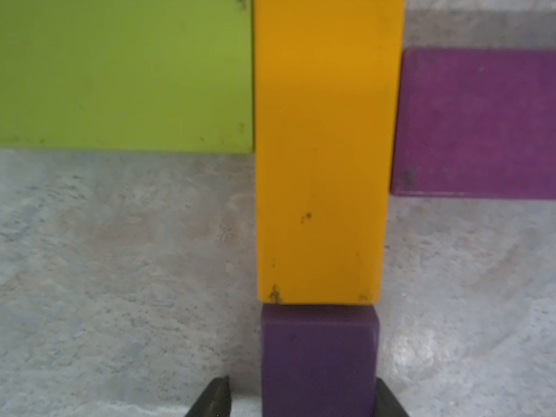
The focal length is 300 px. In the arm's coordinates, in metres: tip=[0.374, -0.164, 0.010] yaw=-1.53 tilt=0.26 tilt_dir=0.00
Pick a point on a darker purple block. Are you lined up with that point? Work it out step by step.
Darker purple block: at (318, 383)
Where the gripper would land: (299, 389)
Offset right in the image ≈ 0.005 m
Offset up in the image ≈ 0.016 m
Image right, in the arm's axes = (cos(yaw), sin(yaw)) = (cos(-1.53), sin(-1.53)) = (0.041, -0.999)
Image up, in the arm's axes = (-sin(yaw), cos(yaw)) = (0.999, 0.041)
Move = offset right × image right + offset up × image up = 0.005 × (0.041, -0.999) + 0.016 × (0.999, 0.041) = (0.016, -0.004) m
Goal = tip + move = (0.374, -0.164) + (0.016, -0.004) = (0.390, -0.168) m
Length of the move = √(0.016² + (-0.004)²) = 0.016 m
Lined up (within 0.02 m)? 0.016 < 0.02, so yes
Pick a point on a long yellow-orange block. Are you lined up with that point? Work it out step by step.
Long yellow-orange block: at (323, 119)
Where the gripper would land: (299, 389)
Offset right in the image ≈ 0.005 m
Offset up in the image ≈ 0.075 m
Image right, in the arm's axes = (cos(yaw), sin(yaw)) = (cos(-1.53), sin(-1.53)) = (0.041, -0.999)
Image up, in the arm's axes = (-sin(yaw), cos(yaw)) = (0.999, 0.041)
Move = offset right × image right + offset up × image up = 0.005 × (0.041, -0.999) + 0.075 × (0.999, 0.041) = (0.075, -0.002) m
Goal = tip + move = (0.374, -0.164) + (0.075, -0.002) = (0.449, -0.166) m
Length of the move = √(0.075² + (-0.002)²) = 0.075 m
Lined up (within 0.02 m)? 0.075 ≥ 0.02, so no
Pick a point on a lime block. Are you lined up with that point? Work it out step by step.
Lime block: at (101, 66)
Where the gripper would land: (299, 389)
Offset right in the image ≈ -0.040 m
Offset up in the image ≈ 0.085 m
Image right, in the arm's axes = (cos(yaw), sin(yaw)) = (cos(-1.53), sin(-1.53)) = (0.041, -0.999)
Image up, in the arm's axes = (-sin(yaw), cos(yaw)) = (0.999, 0.041)
Move = offset right × image right + offset up × image up = -0.040 × (0.041, -0.999) + 0.085 × (0.999, 0.041) = (0.083, 0.043) m
Goal = tip + move = (0.374, -0.164) + (0.083, 0.043) = (0.457, -0.121) m
Length of the move = √(0.083² + 0.043²) = 0.093 m
Lined up (within 0.02 m)? 0.093 ≥ 0.02, so no
